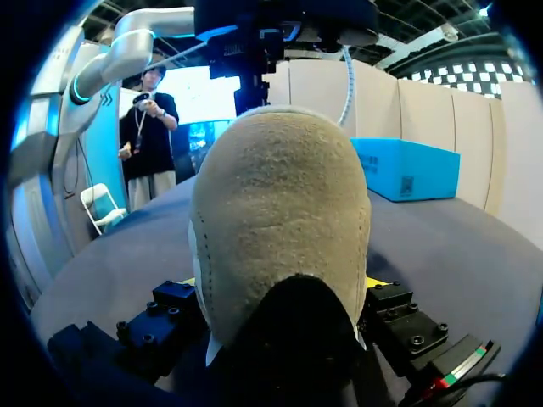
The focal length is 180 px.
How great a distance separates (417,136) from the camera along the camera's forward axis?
5.377 feet

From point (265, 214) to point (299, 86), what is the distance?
1.974m

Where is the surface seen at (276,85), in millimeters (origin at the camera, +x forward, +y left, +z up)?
(1585, 80, 1325)

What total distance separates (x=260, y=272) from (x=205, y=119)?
1890mm

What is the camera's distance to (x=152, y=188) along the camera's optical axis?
0.987 m

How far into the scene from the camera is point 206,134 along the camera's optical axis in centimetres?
193.1

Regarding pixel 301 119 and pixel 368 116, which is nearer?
pixel 301 119

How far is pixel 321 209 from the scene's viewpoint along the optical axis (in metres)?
0.062

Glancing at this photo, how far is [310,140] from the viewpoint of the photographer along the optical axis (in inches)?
2.45

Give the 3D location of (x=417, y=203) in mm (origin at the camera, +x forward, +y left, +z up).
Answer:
(338, -316, 13)

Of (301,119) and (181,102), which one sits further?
(181,102)

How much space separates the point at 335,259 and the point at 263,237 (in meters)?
0.027

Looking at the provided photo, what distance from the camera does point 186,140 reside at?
179.3 centimetres

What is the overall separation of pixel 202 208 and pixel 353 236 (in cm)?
5.9

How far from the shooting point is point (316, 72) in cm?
145.8

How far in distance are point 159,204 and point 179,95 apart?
5.236 feet

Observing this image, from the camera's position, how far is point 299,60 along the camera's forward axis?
1441mm

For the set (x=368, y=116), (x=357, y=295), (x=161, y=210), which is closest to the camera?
(x=357, y=295)

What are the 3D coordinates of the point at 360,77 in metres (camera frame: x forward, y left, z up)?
(1.385, -0.810, 1.389)

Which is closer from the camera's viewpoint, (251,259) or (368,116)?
(251,259)

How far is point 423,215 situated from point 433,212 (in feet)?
0.154

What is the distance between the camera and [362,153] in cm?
46.5

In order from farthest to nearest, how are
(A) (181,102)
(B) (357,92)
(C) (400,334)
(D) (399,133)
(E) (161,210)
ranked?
1. (D) (399,133)
2. (B) (357,92)
3. (A) (181,102)
4. (E) (161,210)
5. (C) (400,334)
